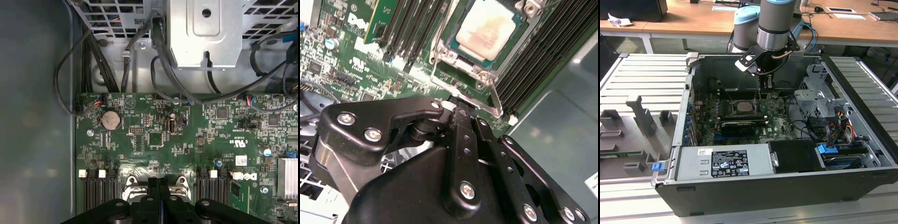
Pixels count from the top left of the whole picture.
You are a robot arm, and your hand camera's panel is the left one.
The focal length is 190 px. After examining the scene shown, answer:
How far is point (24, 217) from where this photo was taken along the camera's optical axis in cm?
12.4

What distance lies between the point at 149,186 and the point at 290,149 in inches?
6.78

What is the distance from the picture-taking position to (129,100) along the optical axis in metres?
0.204

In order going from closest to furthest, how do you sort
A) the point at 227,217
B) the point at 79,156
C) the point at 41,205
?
the point at 227,217, the point at 41,205, the point at 79,156

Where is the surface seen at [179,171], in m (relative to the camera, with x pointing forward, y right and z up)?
(0.205, 0.035, -0.064)

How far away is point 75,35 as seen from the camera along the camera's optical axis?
0.198 m

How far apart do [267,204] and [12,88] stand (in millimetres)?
264

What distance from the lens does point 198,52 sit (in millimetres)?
122

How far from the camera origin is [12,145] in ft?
0.370

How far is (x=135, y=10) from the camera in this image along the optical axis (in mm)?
151

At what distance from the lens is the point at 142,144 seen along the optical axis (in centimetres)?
20.5

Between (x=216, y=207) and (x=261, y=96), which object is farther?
(x=261, y=96)

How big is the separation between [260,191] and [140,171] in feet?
0.449

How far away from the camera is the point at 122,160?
8.07 inches

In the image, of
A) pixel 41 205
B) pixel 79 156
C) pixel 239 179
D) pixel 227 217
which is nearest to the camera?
pixel 227 217

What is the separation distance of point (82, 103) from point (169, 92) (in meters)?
0.099

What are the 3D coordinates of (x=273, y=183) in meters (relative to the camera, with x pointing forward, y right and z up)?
(0.206, 0.142, -0.078)

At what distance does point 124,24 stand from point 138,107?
0.084 meters

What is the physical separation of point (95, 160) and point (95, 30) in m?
0.138

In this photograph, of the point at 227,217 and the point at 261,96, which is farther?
the point at 261,96

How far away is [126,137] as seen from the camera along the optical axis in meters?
0.205

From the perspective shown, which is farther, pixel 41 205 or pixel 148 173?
pixel 148 173

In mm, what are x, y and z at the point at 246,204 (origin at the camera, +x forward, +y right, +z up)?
(172, 93, -85)
